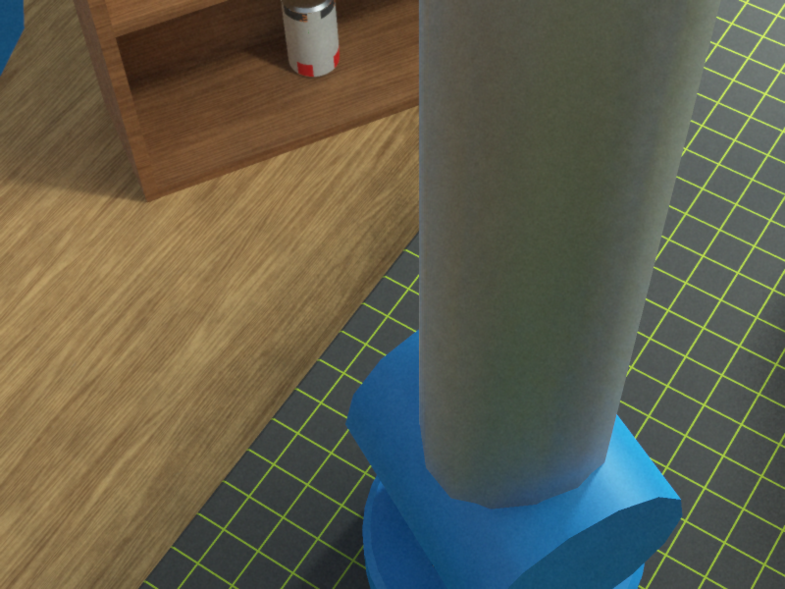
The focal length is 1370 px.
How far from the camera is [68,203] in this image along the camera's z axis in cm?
167.9

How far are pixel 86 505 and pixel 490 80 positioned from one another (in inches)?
46.98

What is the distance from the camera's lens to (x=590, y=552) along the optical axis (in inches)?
22.35

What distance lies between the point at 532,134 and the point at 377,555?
0.345m

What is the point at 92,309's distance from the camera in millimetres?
1593

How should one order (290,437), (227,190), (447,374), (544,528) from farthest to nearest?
(227,190), (290,437), (544,528), (447,374)

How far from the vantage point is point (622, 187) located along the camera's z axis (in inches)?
15.09

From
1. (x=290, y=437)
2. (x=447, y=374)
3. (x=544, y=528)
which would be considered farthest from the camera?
(x=290, y=437)

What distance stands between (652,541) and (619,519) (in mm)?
56

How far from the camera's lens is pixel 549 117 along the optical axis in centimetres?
35.4

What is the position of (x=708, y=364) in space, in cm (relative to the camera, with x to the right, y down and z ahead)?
(17.4, 3.8, 75.0)

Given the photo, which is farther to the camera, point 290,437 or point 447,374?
point 290,437

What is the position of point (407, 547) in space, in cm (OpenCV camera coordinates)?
(0.7, 12.2, 66.0)

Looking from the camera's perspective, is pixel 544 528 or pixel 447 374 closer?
pixel 447 374

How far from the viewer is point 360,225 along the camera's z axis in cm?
164.8

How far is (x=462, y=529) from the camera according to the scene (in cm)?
56.4

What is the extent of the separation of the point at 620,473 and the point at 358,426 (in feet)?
0.400

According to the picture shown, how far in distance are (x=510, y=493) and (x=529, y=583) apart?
0.043 metres

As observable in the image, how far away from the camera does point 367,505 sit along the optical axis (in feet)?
2.216

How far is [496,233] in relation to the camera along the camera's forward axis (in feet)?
1.322

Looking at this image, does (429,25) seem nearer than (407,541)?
Yes

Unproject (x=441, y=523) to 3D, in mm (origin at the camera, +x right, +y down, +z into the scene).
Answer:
(20, 96, 572)

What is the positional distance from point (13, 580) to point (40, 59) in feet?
2.391
